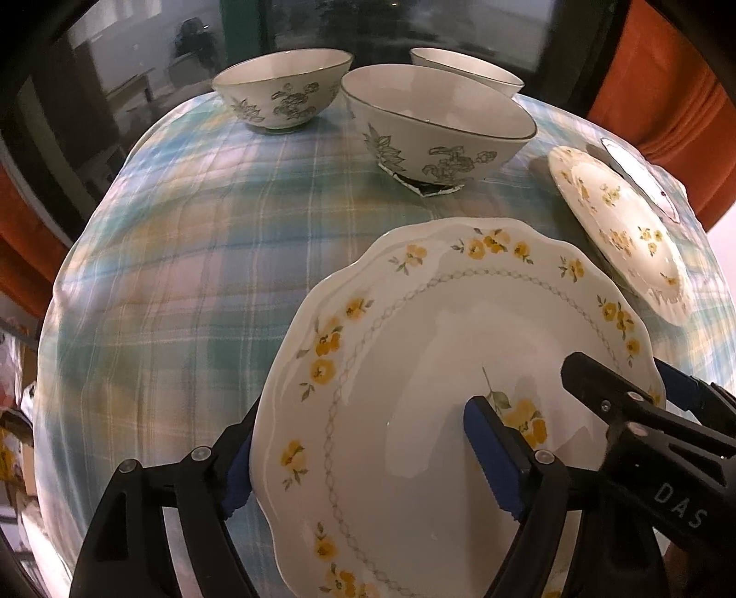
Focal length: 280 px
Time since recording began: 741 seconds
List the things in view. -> There are three bowls, several plates, a plaid tablecloth, orange curtains, dark glass and a black gripper.
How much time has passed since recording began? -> 741 seconds
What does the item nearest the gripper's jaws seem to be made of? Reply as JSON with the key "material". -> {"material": "ceramic"}
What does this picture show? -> A black gripper is at a large scalloped plate with yellow flowers, on a plaid-covered table with bowls and other plates.
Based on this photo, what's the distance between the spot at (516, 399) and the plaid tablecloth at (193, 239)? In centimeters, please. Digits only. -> 20.7
